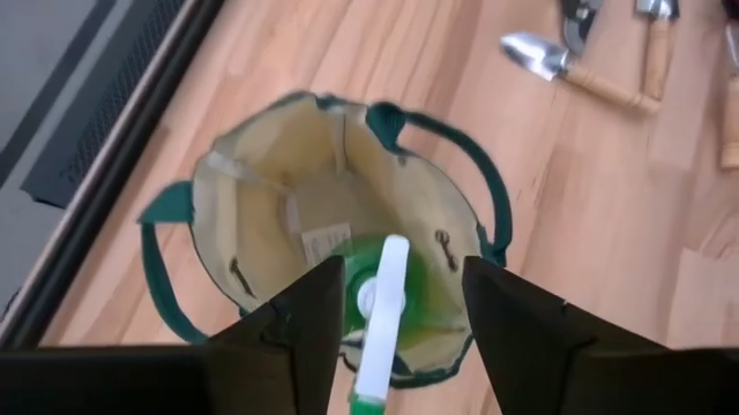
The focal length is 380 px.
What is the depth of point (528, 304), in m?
0.072
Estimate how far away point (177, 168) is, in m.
0.371
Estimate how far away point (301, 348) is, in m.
0.066
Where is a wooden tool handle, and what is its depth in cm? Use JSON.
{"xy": [581, 76], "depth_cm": 38.1}
